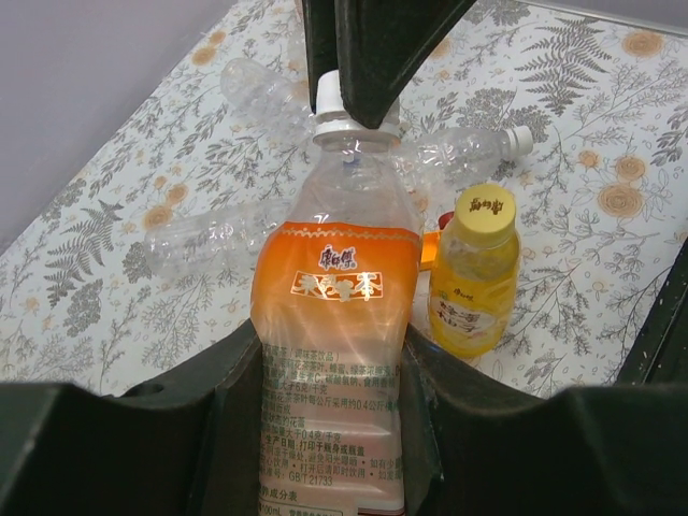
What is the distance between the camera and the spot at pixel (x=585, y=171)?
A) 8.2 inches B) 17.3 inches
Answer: B
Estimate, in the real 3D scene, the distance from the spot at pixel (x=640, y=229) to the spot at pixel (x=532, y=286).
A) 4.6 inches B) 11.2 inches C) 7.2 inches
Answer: A
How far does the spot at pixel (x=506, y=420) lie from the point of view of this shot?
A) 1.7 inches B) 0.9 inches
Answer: A
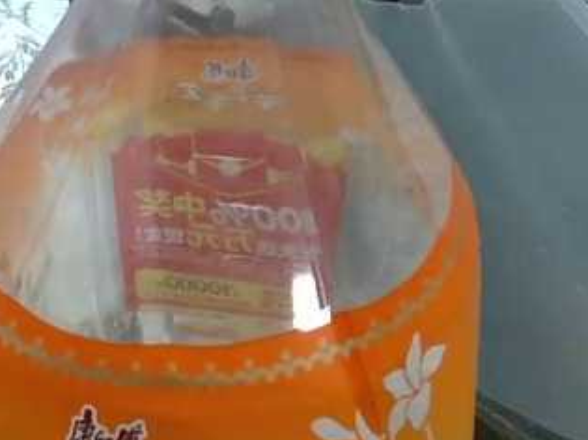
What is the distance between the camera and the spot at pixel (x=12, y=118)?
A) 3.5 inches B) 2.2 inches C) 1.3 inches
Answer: A
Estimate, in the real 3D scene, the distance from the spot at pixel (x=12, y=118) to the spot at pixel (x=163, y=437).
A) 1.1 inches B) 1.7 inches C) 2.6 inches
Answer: B
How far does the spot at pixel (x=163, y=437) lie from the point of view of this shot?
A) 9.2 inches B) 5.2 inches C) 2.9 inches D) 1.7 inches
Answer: C
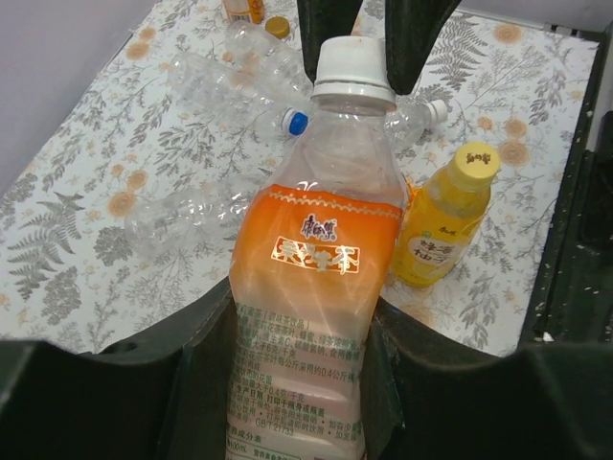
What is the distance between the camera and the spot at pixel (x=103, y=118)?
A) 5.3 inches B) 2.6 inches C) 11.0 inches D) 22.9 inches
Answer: D
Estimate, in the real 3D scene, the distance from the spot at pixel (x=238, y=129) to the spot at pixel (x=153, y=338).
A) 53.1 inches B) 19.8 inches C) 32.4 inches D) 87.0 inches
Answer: B
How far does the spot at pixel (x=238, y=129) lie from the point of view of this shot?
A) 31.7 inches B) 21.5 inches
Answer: B
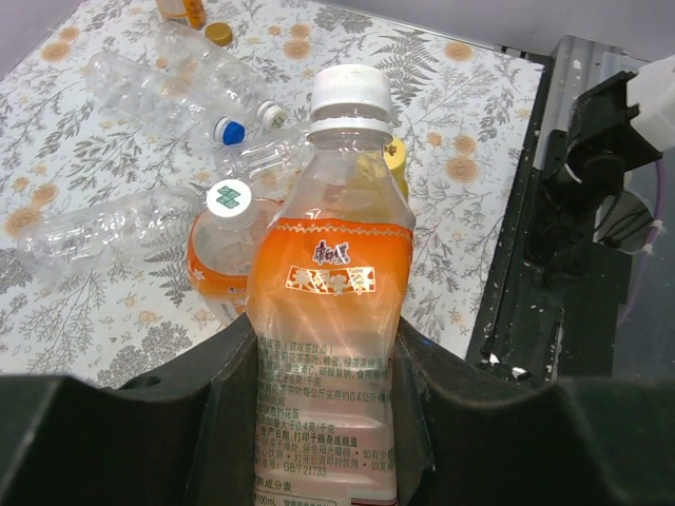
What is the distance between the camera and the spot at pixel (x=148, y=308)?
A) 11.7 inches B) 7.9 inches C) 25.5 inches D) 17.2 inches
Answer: D
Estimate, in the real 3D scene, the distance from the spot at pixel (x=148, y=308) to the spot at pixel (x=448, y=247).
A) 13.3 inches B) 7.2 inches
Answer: A
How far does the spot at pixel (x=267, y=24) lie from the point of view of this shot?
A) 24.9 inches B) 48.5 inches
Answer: A
